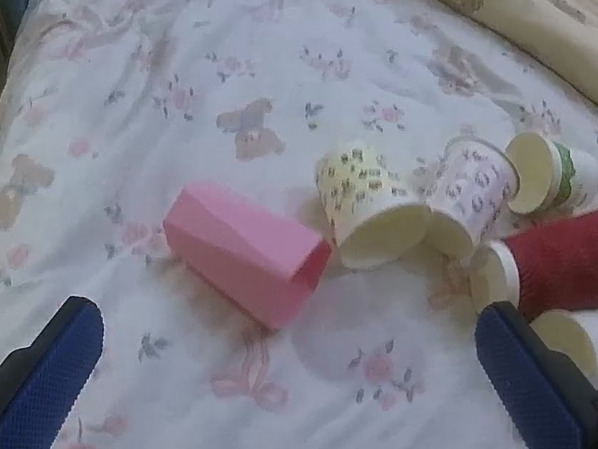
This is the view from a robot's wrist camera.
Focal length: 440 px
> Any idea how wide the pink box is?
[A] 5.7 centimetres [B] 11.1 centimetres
A
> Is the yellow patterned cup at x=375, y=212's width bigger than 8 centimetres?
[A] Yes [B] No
B
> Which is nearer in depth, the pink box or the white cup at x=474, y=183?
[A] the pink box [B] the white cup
A
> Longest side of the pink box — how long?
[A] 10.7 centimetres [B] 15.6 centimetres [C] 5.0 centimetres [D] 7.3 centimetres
A
